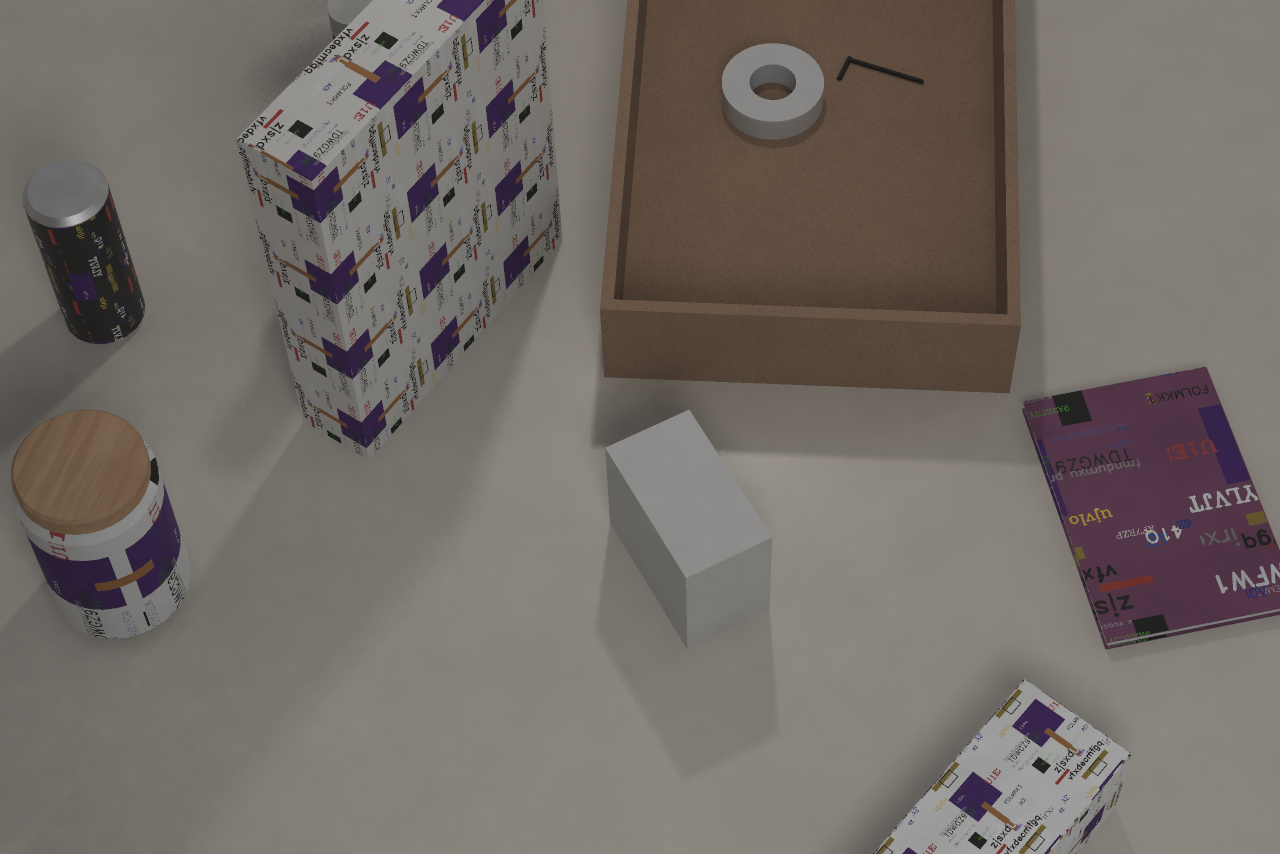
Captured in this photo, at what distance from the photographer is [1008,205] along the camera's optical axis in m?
1.67

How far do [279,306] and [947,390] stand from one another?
0.43 m

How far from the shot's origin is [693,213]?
176.3 cm

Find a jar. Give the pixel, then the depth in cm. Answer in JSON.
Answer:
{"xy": [100, 523], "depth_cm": 149.2}

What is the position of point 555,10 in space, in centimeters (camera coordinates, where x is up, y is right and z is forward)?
(29.6, -6.0, 186.9)

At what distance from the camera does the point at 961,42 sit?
1.84m

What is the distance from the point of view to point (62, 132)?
1818mm

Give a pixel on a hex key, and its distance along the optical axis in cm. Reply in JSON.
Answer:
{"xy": [876, 68], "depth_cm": 182.5}

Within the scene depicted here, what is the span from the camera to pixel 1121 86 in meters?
1.82

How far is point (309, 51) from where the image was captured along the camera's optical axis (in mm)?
1853

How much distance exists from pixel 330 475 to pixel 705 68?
408mm

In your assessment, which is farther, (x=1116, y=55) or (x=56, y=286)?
(x=1116, y=55)

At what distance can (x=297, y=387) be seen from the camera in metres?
1.65

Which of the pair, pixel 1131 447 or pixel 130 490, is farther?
pixel 1131 447

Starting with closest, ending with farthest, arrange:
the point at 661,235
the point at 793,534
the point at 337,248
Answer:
1. the point at 337,248
2. the point at 793,534
3. the point at 661,235

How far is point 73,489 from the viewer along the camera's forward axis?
1.50 m

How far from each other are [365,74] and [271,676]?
372mm

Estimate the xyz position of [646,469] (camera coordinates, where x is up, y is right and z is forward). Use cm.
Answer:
(-2.5, 0.4, 155.4)

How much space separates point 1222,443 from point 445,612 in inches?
19.52
